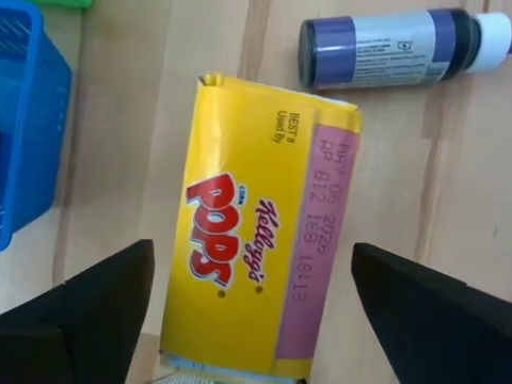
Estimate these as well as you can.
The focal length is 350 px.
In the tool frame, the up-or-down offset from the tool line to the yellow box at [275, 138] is 1.6 in up.
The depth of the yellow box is 3.1 in.
